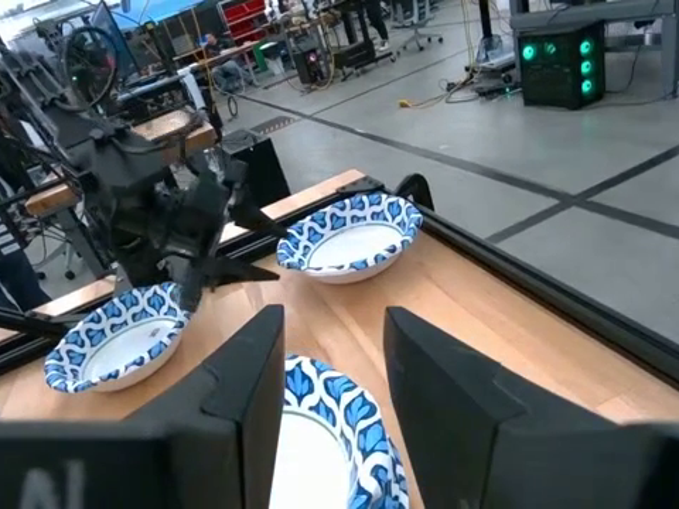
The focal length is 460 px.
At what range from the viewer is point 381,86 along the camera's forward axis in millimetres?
5119

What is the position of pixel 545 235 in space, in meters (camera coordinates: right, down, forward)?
(0.833, -0.078, 1.942)

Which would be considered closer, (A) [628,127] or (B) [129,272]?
(B) [129,272]

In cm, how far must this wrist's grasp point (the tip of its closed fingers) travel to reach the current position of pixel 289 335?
39.9

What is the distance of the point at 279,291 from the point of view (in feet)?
1.920

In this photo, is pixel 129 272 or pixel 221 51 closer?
pixel 129 272

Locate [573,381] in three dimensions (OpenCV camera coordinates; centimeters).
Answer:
(17.0, 9.3, 35.0)

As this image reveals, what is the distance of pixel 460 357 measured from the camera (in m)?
0.081

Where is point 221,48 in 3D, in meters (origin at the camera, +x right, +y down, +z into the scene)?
(-1.147, -1.998, 4.350)

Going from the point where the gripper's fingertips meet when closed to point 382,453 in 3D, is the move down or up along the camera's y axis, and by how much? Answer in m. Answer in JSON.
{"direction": "down", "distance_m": 0.093}

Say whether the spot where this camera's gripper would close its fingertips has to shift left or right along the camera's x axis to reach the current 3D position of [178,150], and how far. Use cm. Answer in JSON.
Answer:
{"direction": "left", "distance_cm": 16.5}

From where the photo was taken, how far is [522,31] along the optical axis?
3.160 m

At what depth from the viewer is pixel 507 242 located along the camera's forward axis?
1981 millimetres

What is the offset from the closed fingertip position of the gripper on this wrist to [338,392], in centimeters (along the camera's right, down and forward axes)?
(-0.2, 7.9, 21.5)

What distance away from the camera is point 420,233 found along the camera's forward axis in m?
0.604

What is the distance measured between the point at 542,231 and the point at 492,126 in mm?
1460

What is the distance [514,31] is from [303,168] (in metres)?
1.758

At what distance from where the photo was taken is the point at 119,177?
1.382ft

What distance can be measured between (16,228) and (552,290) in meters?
2.131

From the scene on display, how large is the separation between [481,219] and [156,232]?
1.931 metres

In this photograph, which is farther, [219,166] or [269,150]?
[269,150]

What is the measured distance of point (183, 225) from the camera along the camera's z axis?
46.5cm

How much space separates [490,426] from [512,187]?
2.493 meters

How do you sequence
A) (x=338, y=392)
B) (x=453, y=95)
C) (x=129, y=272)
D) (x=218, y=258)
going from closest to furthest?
(x=338, y=392) < (x=218, y=258) < (x=129, y=272) < (x=453, y=95)

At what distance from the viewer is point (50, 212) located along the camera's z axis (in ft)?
5.758

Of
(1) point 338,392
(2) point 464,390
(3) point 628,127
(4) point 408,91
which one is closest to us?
(2) point 464,390

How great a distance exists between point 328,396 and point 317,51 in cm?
552.2
